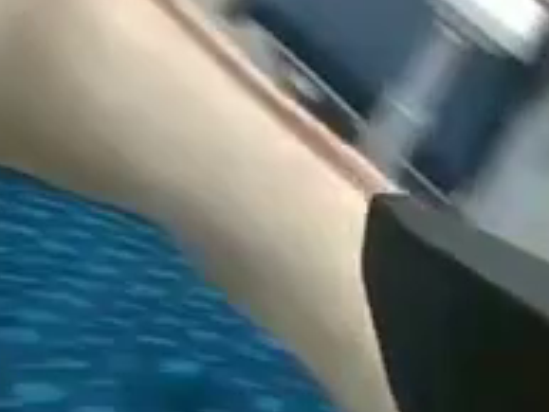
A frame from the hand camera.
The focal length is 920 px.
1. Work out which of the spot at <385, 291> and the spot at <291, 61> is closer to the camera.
The spot at <385, 291>.
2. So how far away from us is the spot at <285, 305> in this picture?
15.3 inches.
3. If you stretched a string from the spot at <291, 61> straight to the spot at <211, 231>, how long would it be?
36.1 inches.
